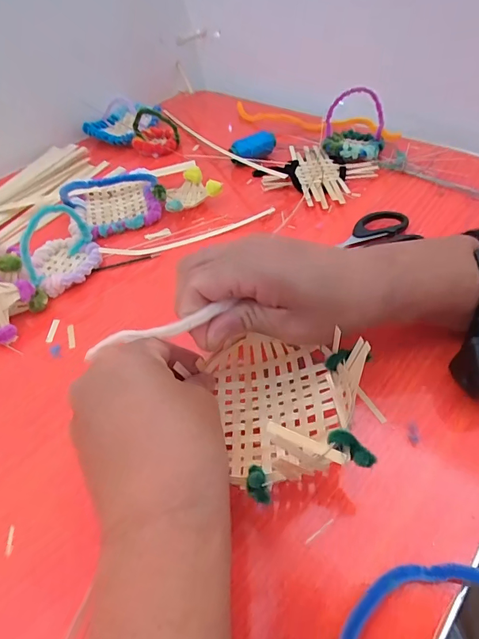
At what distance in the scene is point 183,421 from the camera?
18.0 cm

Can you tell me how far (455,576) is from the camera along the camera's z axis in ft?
0.63

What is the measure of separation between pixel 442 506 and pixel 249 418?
11.6 centimetres

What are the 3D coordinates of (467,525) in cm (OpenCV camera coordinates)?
(11.9, 10.7, 21.2)

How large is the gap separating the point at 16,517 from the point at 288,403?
17.1 cm

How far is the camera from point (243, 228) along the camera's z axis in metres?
0.39

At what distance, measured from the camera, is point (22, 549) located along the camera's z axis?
0.22 metres

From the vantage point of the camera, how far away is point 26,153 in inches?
26.89

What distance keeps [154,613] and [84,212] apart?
38.4 centimetres

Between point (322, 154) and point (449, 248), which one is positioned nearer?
point (449, 248)

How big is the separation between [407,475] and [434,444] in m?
0.03

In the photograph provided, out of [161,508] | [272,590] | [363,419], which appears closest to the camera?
[161,508]

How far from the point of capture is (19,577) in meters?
0.21

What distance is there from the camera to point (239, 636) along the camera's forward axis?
0.609 ft

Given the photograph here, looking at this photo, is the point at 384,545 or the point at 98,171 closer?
the point at 384,545

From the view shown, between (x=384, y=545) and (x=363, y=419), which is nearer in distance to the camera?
(x=384, y=545)

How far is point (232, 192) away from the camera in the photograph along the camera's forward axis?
18.65 inches

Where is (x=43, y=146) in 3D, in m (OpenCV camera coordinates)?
(-0.325, -0.287, 0.675)

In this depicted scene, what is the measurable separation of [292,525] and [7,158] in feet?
2.41

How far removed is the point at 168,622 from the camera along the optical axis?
13.3 centimetres

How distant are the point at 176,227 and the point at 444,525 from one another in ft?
1.07

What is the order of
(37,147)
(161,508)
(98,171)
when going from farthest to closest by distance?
1. (37,147)
2. (98,171)
3. (161,508)

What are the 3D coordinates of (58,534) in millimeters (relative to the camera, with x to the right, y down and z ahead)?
(-100, 119, 225)
